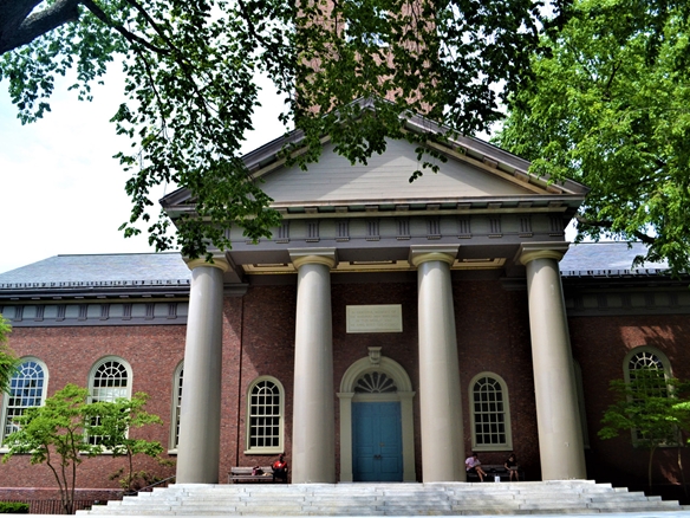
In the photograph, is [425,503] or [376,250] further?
[376,250]

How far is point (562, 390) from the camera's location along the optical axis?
22.2 metres

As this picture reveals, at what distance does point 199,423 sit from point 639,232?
15648 millimetres

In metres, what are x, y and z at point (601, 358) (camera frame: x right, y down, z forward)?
(9.67, 3.76, 27.84)

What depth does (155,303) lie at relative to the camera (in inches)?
1148

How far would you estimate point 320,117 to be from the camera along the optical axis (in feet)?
46.8

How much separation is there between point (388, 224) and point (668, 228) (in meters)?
8.44

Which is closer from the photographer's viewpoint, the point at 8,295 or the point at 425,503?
the point at 425,503

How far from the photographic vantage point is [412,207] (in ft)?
78.6

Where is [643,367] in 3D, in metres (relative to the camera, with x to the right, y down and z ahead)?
(11.21, 4.07, 27.85)

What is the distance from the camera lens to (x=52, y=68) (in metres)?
12.3

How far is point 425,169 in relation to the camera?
2525 centimetres

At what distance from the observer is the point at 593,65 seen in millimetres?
24890

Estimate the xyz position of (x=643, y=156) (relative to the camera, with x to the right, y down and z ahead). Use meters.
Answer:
(8.44, -2.89, 20.97)

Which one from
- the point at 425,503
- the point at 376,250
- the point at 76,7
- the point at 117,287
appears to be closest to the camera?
the point at 76,7

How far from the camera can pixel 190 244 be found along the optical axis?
13899 millimetres

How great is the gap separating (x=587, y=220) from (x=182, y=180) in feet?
54.8

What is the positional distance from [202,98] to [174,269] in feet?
63.4

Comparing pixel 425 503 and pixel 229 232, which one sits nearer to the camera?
pixel 425 503

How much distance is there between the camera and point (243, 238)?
79.8ft

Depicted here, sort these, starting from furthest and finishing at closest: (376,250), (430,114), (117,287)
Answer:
(117,287)
(376,250)
(430,114)

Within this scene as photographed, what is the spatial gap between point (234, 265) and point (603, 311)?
14.1 metres

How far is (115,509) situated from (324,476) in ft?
19.4
